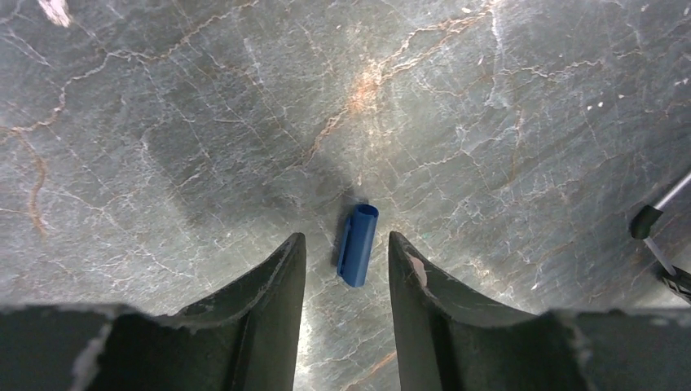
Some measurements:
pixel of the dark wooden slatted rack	No dark wooden slatted rack visible
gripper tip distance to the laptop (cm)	Laptop not visible
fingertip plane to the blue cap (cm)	0.6
